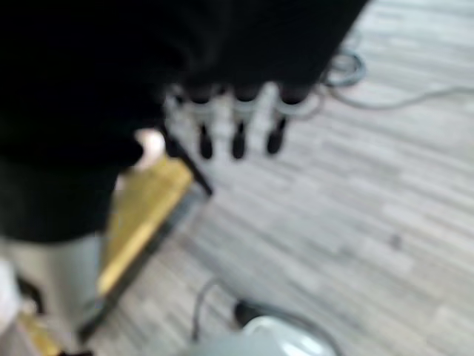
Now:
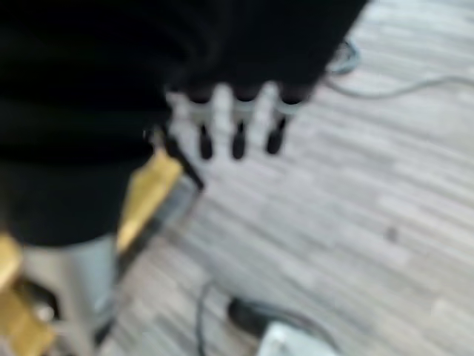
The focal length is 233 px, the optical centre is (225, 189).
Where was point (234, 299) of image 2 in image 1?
[240, 301]
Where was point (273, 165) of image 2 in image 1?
[280, 174]
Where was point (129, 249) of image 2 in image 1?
[142, 251]
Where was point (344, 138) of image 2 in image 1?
[349, 147]
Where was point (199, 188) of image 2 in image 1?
[208, 195]
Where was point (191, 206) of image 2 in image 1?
[201, 211]
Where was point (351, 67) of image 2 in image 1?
[357, 79]
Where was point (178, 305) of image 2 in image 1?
[187, 306]
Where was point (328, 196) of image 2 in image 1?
[333, 203]
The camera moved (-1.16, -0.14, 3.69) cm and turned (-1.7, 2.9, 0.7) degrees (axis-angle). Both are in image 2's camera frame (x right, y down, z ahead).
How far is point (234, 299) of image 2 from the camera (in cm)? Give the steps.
Match in image 1: (240, 301)
Lens distortion: small
With the camera's turn undone = (240, 301) rotated by (1.7, -2.9, -0.7) degrees = (229, 292)
Disparity in y = 292 - 299 = -7 px, too small to triangulate
Depth by eye: about 60.6 cm
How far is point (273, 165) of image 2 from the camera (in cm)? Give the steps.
Match in image 1: (280, 174)
Lens distortion: small
With the camera's turn undone = (280, 174) rotated by (1.7, -2.9, -0.7) degrees = (268, 167)
Disparity in x = 268 - 273 = -5 px, too small to triangulate
Depth by eye: about 76.3 cm
